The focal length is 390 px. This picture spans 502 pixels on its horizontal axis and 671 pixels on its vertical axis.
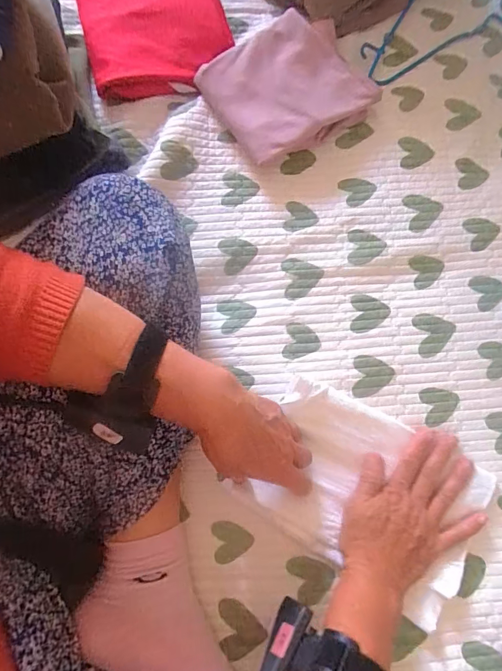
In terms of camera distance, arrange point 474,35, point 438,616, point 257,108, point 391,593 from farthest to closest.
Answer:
point 474,35 → point 257,108 → point 438,616 → point 391,593

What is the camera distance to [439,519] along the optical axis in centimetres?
39.6

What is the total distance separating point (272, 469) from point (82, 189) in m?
0.308

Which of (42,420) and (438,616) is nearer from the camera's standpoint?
(42,420)

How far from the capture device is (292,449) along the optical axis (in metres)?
0.370

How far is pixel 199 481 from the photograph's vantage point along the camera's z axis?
1.415 ft

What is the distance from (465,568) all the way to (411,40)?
2.192 ft

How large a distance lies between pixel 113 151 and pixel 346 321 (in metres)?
0.340

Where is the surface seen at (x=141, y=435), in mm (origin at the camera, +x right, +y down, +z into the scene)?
(-90, 84, 325)

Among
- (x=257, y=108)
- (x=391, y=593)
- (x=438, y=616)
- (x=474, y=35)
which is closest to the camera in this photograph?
(x=391, y=593)

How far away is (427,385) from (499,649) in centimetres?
26.6

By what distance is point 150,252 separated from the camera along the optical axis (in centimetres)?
35.2

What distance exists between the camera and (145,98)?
0.520 m

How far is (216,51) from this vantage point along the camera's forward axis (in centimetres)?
52.5

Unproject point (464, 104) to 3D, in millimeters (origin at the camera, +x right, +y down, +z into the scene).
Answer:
(285, -306, 519)

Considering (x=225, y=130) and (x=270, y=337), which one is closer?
(x=270, y=337)

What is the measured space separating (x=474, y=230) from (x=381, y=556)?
0.392m

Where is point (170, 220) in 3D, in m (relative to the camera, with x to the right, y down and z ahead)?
(-0.075, -0.107, 0.373)

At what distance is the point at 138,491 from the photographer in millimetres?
368

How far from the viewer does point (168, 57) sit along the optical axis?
1.697ft

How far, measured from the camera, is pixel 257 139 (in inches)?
18.98

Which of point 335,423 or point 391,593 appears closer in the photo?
point 391,593

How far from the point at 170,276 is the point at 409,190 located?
1.106 ft
